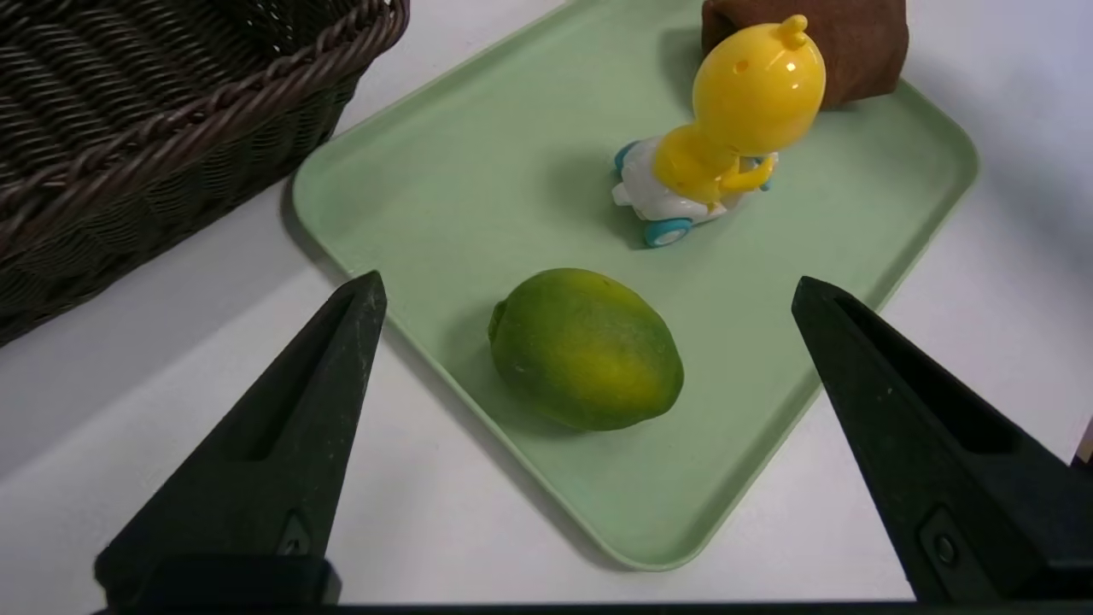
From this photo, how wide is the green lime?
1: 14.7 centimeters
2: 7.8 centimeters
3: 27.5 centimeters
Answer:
2
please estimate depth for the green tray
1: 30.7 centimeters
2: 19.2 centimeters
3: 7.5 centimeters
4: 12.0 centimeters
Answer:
1
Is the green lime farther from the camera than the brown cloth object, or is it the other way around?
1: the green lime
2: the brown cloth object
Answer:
2
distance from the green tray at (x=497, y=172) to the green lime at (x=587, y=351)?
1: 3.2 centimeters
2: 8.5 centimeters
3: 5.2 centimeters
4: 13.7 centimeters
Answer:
4
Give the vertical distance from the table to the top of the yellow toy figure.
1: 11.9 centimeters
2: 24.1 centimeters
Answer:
1
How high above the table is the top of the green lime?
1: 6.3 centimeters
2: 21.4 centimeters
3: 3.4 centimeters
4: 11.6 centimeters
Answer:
1
